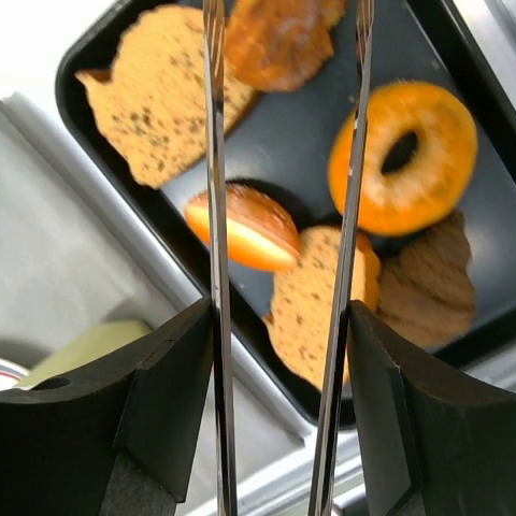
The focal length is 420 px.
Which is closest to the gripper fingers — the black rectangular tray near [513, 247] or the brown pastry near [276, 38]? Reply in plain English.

Out of the black rectangular tray near [513, 247] and the brown pastry near [276, 38], the TCP is closer to the brown pastry.

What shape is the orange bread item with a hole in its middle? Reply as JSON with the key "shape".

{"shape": "ring"}

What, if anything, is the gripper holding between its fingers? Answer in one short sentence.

The gripper isn't holding anything between its fingers.

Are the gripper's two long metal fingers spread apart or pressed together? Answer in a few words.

Spread apart

